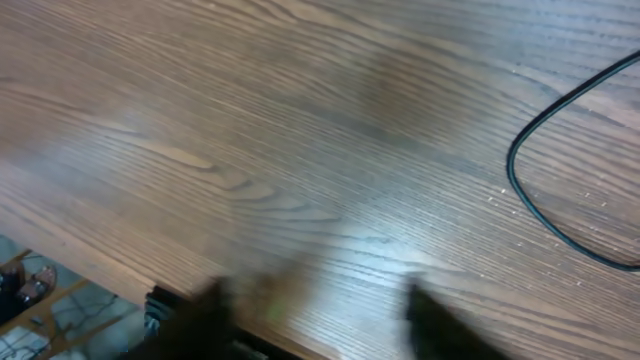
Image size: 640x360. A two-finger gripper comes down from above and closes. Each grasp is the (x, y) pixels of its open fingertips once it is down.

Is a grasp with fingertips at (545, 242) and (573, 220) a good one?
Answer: Yes

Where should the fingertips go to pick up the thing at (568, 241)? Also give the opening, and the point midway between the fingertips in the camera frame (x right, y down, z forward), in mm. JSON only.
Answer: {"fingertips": [[542, 240], [574, 219]], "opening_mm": 27, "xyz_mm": [178, 37, 242]}

